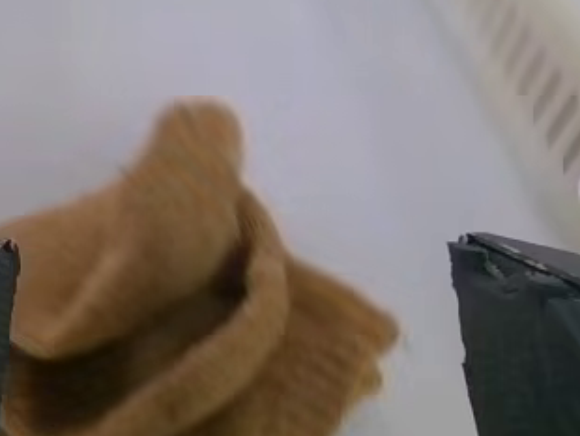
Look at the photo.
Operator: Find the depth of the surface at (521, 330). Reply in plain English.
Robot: 0.085 meters or so.
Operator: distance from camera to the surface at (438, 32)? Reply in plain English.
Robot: 0.269 meters, roughly.
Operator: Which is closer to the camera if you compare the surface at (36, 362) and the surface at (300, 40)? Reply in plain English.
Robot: The surface at (36, 362) is the nearer one.
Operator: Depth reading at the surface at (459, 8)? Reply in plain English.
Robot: Roughly 0.268 meters from the viewpoint.
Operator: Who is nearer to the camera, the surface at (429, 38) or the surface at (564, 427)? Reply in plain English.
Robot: The surface at (564, 427) is closer to the camera.
